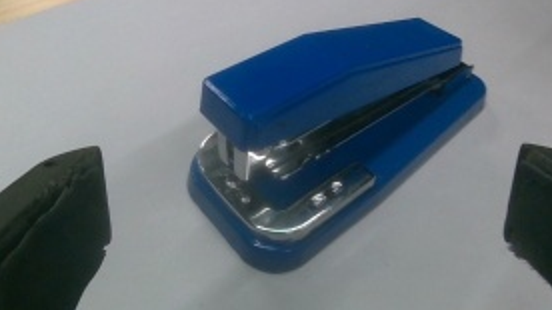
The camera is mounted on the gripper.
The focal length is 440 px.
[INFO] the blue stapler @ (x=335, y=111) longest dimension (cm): 11.5
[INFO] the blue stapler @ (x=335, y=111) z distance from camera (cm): 13.6
